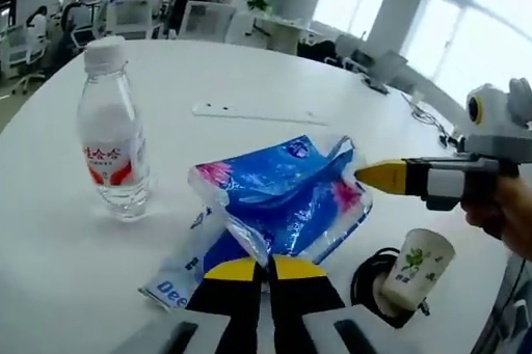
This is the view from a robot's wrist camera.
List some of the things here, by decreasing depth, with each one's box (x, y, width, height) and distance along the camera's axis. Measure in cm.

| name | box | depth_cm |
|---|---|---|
| white office chair | [325, 33, 41, 40] | 239.3 |
| white office chair | [363, 50, 44, 44] | 169.3 |
| white office chair | [178, 1, 58, 42] | 148.0 |
| white power strip | [192, 102, 136, 24] | 39.8 |
| black coiled cable | [350, 247, 78, 81] | 22.6 |
| white paper cup | [381, 228, 74, 82] | 17.0 |
| clear plastic water bottle | [78, 36, 72, 184] | 12.7 |

